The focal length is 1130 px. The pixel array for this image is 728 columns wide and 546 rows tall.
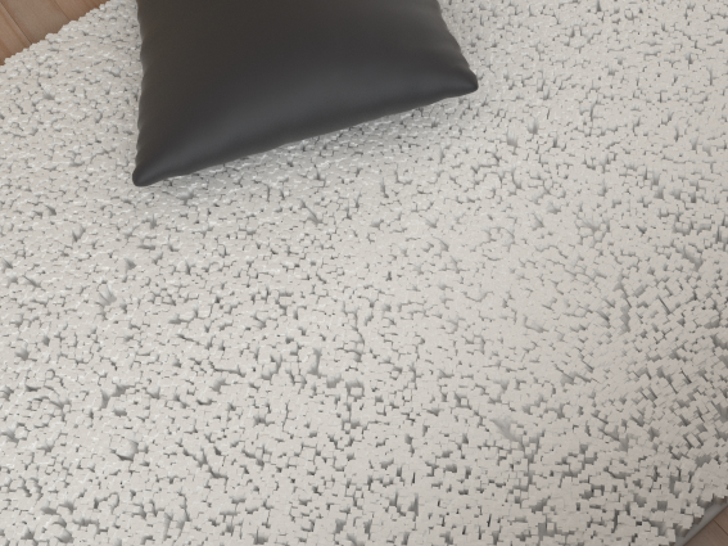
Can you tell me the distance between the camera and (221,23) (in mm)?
1857

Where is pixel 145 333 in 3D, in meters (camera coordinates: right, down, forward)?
(-0.33, 0.09, 1.77)

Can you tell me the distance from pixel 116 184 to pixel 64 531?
1.86 feet

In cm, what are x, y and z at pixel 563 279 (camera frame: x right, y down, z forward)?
(30, 1, 172)

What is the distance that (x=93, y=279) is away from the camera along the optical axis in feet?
6.03

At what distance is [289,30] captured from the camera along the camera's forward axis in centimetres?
181

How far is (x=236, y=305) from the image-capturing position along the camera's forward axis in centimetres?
178

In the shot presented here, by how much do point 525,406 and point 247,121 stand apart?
2.04ft

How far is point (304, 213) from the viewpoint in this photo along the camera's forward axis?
1.84 metres

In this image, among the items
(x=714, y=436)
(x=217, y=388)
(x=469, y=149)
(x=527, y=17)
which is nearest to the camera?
(x=714, y=436)

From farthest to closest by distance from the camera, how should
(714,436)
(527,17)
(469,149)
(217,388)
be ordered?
(527,17), (469,149), (217,388), (714,436)

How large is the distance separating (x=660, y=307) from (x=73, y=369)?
0.88 meters

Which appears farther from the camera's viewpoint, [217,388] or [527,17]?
[527,17]

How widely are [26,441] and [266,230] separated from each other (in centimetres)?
46

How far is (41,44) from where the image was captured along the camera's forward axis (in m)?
2.12

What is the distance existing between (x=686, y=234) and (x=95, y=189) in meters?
0.97

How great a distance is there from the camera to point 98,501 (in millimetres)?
1667

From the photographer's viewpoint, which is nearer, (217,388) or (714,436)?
(714,436)

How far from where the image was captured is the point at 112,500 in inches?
64.9

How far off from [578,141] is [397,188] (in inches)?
12.0

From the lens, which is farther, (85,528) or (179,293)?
(179,293)

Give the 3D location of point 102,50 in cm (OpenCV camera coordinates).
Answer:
(-49, -41, 209)

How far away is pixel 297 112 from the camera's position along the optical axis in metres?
1.81
